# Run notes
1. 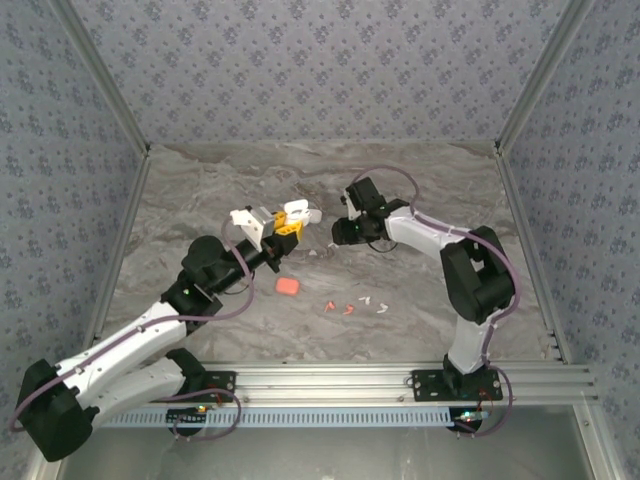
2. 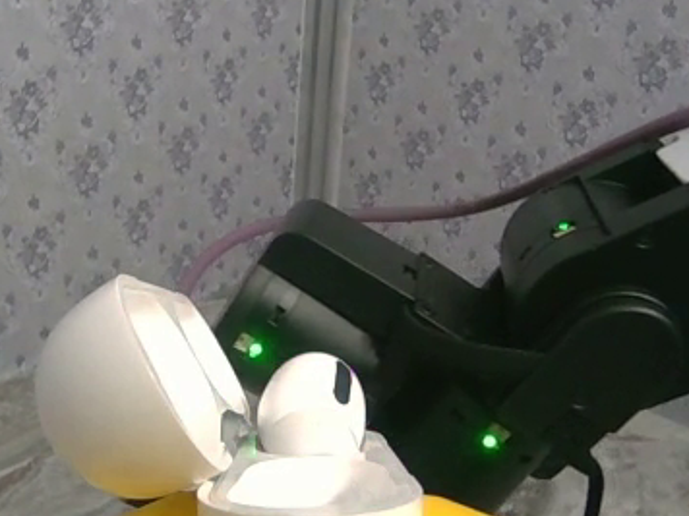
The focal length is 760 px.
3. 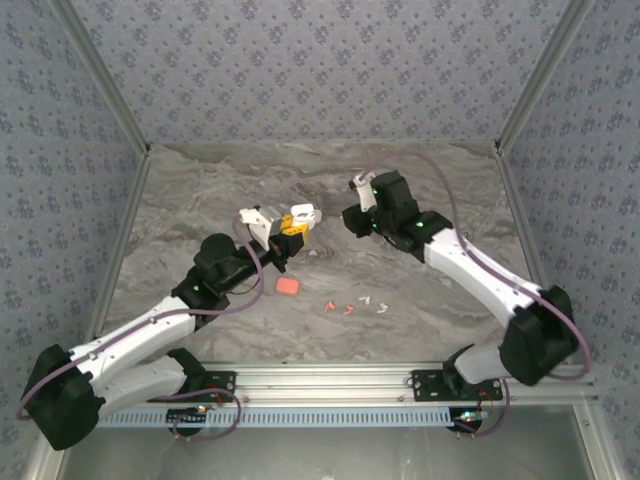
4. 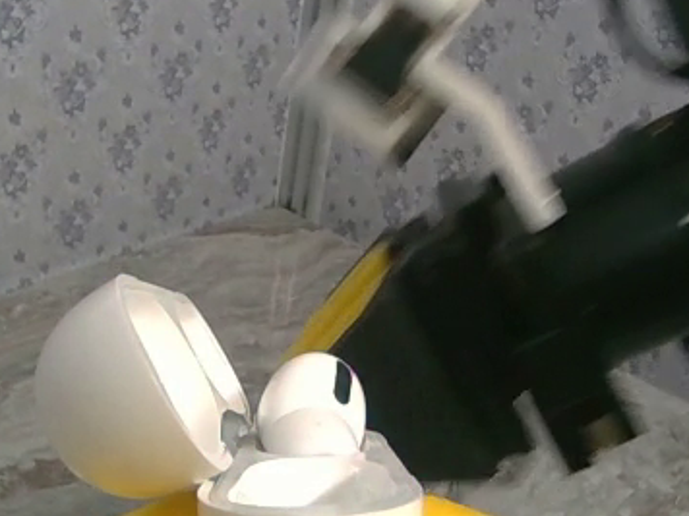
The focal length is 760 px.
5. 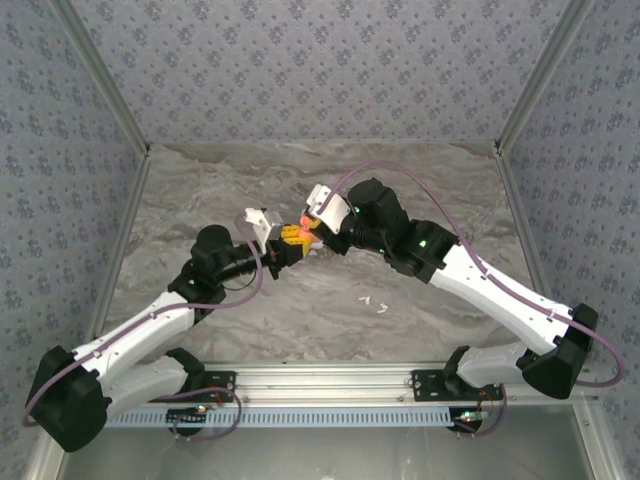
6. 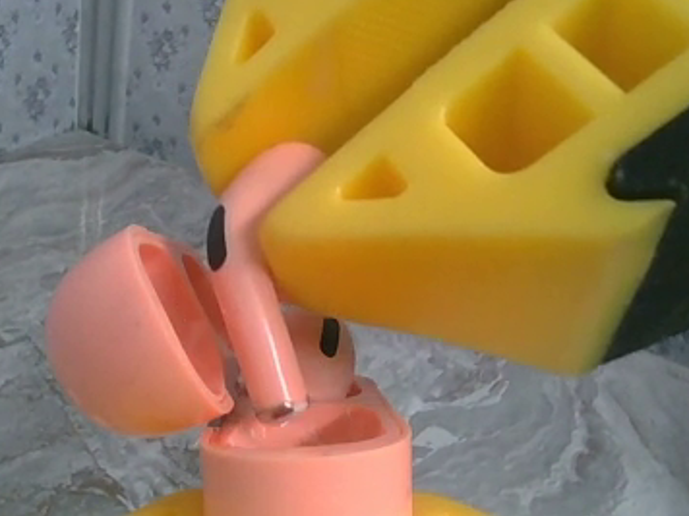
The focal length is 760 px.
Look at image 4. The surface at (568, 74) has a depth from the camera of 29.3 inches.
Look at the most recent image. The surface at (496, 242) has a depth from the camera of 2.3 inches.
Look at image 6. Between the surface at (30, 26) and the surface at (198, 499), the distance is 30.8 inches.
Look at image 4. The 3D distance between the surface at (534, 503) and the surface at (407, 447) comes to 14.6 inches.
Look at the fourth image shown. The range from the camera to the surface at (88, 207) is 28.0 inches.
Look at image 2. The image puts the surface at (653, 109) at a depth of 28.2 inches.
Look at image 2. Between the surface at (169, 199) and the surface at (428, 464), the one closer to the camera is the surface at (428, 464).
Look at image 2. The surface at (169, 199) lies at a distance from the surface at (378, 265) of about 22.4 inches.
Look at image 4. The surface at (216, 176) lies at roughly 33.3 inches from the camera.
